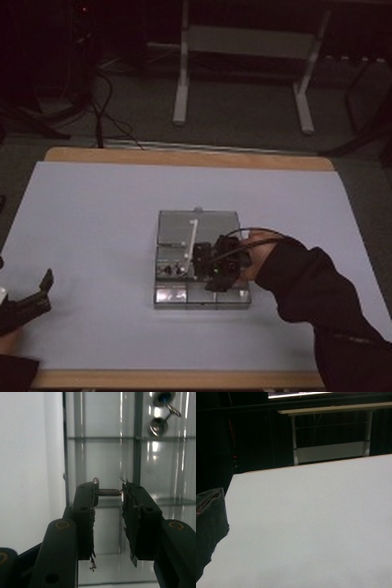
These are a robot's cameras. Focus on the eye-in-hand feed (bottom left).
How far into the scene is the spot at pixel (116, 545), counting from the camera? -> 19.0cm
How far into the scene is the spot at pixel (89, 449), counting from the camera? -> 16.9cm
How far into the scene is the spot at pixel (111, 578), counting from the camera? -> 19.8cm
